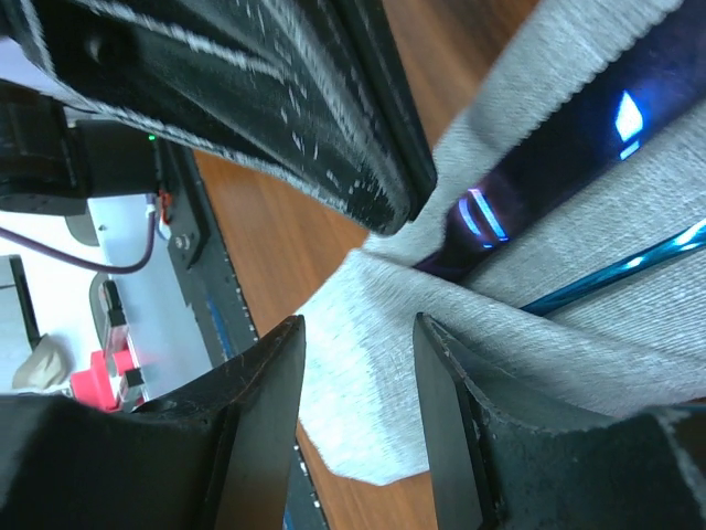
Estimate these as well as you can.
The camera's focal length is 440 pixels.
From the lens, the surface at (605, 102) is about 9.1 cm away.
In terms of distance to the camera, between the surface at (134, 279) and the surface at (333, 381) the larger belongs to the surface at (134, 279).
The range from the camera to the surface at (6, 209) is 30.1 cm.
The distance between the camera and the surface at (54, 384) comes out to 190.1 cm.
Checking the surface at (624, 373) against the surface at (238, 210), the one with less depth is the surface at (624, 373).
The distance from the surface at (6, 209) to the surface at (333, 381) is 28.2 cm.
